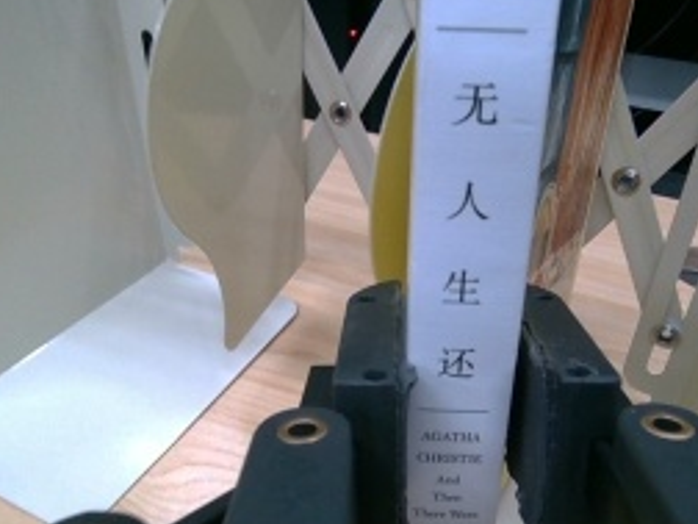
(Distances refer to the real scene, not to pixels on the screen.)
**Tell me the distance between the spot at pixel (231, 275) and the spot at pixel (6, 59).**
110 millimetres

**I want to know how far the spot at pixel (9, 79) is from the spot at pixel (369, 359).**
212 millimetres

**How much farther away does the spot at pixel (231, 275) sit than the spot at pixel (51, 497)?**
46 millimetres

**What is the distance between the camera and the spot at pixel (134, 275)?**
308 millimetres

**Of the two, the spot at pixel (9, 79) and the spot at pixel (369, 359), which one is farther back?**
the spot at pixel (9, 79)

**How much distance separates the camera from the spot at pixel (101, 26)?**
258 millimetres

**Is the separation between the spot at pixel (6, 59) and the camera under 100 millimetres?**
no

